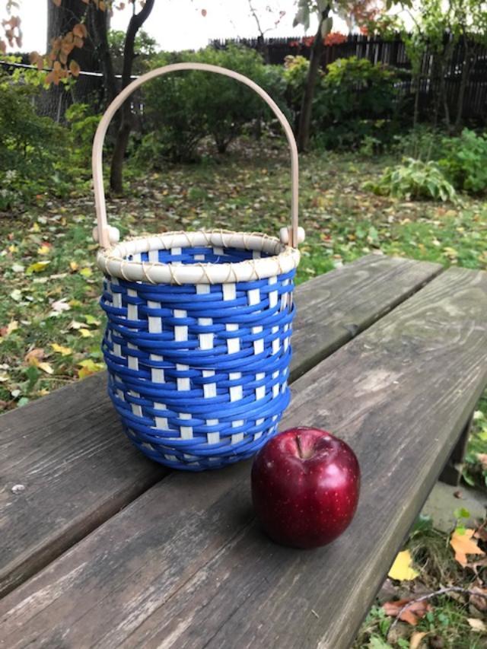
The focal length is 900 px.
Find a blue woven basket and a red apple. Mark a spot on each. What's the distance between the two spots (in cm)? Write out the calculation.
Blue woven basket: pixel (197, 329), depth ≈ 63.7 cm
Red apple: pixel (305, 487), depth ≈ 60.5 cm
Difference across the image ≈ 13.0 cm
Depth difference = 63.7 − 60.5 = 3.2 cm
Straight-line distance = √(difference across the image² + depth difference²) = √(13.0² + 3.2²) = 13.4 cm
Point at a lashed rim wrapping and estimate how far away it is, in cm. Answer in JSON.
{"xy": [198, 271], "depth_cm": 62.3}
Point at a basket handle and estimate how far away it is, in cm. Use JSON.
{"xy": [157, 74], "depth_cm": 70.7}
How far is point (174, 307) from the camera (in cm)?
63.4
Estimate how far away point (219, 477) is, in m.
0.700
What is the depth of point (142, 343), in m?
0.642
